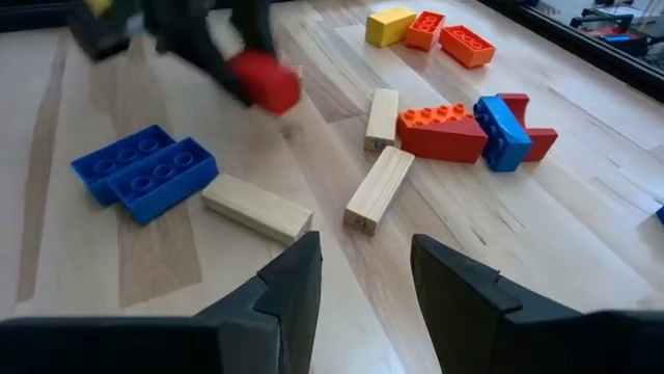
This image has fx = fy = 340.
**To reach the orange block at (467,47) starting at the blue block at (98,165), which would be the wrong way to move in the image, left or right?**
left

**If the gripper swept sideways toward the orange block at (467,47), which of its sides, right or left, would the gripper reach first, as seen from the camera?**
left

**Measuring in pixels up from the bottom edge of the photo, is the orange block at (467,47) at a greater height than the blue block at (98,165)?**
yes

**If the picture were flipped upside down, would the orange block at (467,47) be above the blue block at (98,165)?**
no

